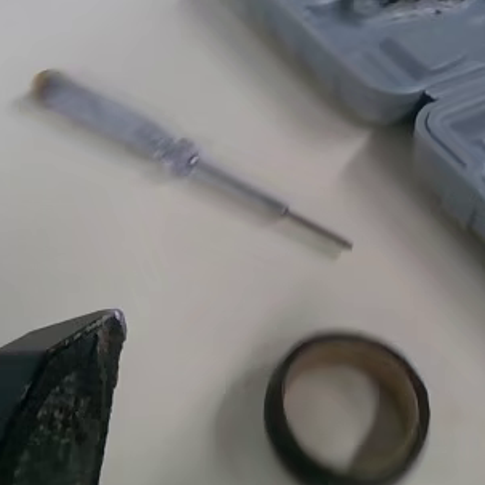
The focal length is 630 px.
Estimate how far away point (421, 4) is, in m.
0.26
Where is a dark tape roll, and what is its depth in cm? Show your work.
Position in the image: (381, 464)
Edges: (264, 415), (428, 415)
Span in the image = 428 − 264 = 164 px
True span ≈ 3.8 cm
Depth = focal length × true span / span in the image = 630 × 3.8 / 164 = 14.6 cm
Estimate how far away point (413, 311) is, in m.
0.17
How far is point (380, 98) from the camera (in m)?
0.21
